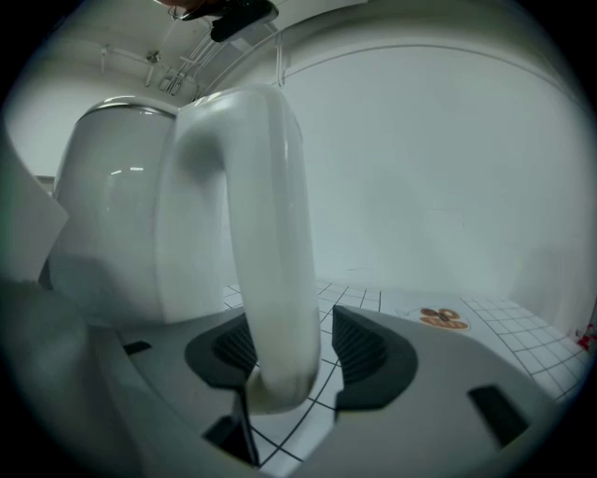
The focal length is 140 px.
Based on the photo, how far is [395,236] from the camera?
17.19 inches

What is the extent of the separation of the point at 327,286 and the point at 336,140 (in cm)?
61.2

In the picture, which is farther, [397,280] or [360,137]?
[360,137]

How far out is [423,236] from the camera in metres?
0.39

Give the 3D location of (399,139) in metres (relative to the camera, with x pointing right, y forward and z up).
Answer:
(0.383, 0.408, 0.379)

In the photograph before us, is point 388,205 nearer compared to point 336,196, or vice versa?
point 388,205

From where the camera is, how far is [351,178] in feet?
1.68

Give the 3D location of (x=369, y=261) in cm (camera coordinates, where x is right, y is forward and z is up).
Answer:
(25.7, 48.2, -8.8)

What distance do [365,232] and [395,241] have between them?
11.1 centimetres

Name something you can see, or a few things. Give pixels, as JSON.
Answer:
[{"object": "handle", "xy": [271, 234]}]

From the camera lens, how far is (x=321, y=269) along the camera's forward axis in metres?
0.57

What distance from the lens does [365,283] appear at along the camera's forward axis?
19.15 inches

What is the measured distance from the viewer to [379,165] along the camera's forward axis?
457mm

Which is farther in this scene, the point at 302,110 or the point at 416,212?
the point at 302,110

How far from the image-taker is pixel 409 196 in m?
0.41

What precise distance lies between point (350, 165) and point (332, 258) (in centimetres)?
38.1

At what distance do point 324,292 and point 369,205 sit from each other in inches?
13.78

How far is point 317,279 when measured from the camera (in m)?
0.57
